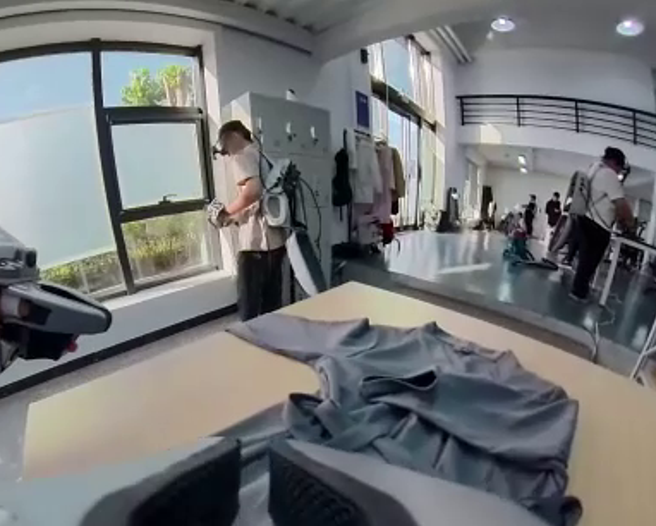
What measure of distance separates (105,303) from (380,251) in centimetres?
331.8

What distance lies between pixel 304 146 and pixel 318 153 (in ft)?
0.602

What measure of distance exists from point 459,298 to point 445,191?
4.844m

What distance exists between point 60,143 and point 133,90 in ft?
2.475

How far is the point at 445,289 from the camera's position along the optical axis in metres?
2.500

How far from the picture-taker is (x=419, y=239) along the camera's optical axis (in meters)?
4.904

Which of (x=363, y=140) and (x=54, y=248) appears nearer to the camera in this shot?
(x=54, y=248)

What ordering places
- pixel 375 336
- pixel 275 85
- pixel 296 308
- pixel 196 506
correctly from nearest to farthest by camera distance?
1. pixel 196 506
2. pixel 375 336
3. pixel 296 308
4. pixel 275 85

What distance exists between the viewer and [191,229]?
7.484 ft

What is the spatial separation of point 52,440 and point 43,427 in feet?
0.155

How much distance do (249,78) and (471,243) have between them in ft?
15.006

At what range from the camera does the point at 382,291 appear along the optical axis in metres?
0.894

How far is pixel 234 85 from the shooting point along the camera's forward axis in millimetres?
2061

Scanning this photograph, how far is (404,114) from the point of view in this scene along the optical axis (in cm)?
508.3

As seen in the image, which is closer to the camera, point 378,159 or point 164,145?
point 164,145

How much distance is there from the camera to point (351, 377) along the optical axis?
41.9 centimetres

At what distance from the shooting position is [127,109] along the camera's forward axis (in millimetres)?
1616

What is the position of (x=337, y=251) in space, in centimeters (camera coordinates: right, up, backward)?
(11.9, 13.9, -329.8)

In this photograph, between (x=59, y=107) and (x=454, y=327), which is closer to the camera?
(x=454, y=327)

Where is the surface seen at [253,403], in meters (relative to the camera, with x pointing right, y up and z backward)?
(-0.111, -0.222, -0.360)

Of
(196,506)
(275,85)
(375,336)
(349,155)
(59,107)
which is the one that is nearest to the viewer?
(196,506)

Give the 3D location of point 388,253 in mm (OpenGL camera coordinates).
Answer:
(836, 136, -3690)

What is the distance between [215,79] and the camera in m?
1.943
